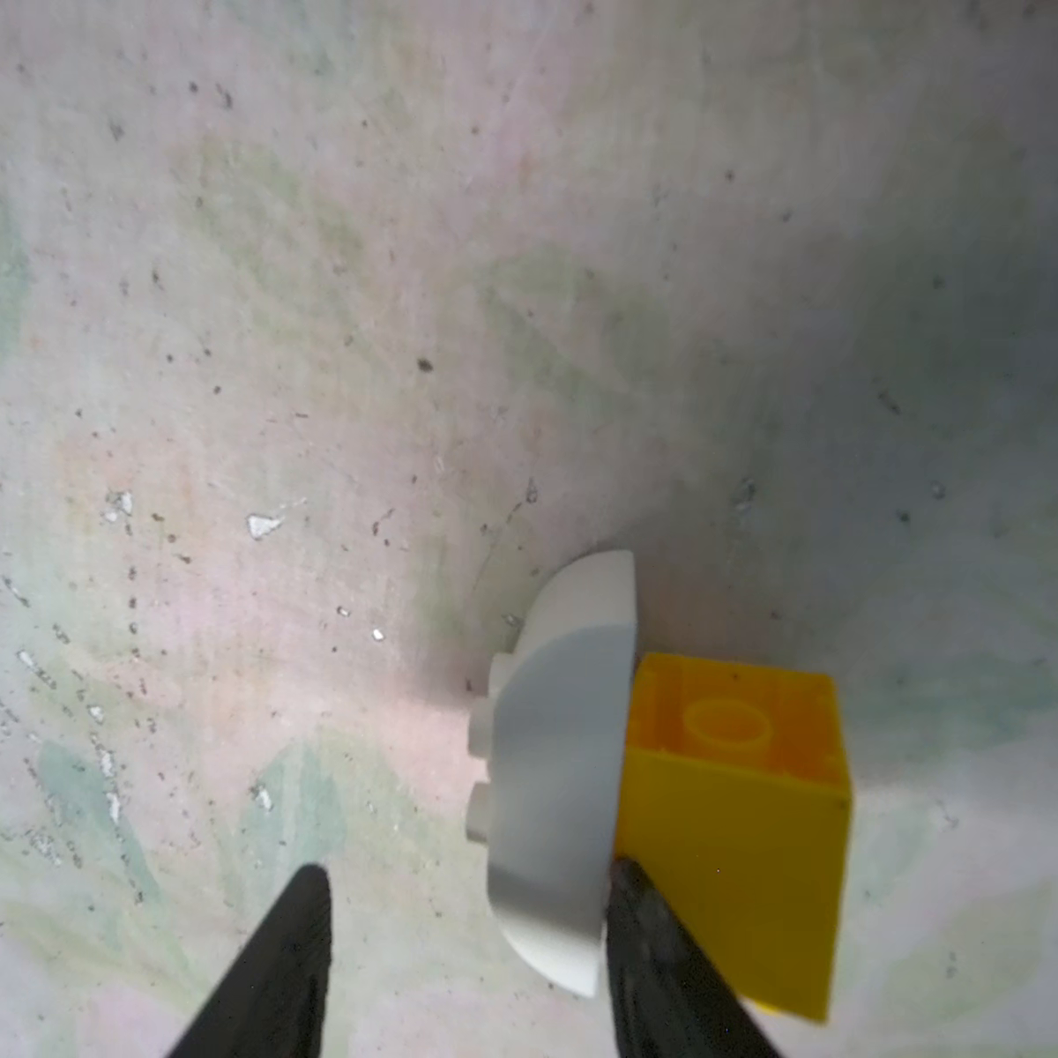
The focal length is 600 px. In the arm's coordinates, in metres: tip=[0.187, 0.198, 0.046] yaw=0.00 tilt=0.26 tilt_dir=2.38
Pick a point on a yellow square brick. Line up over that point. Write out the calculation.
Yellow square brick: at (742, 825)
Going straight down, the gripper lands at: (482, 754)
Offset right in the image ≈ 0.039 m
Offset up in the image ≈ 0.020 m (measured parallel to the ground, though from here the point appears below the landing spot)
Image right, in the arm's axes = (cos(yaw), sin(yaw)) = (cos(0.00), sin(0.00)) = (1.000, 0.000)
Image up, in the arm's axes = (-sin(yaw), cos(yaw)) = (0.000, 1.000)
Move = offset right * image right + offset up * image up = 0.039 * (1.000, 0.000) + 0.020 * (0.000, 1.000) = (0.039, 0.020) m
Target = tip + move = (0.187, 0.198) + (0.039, 0.020) = (0.226, 0.218) m
Length of the move = sqrt(0.039^2 + 0.020^2) = 0.044 m
Already lined up (within 0.02 m)? 0.044 >= 0.02, so no
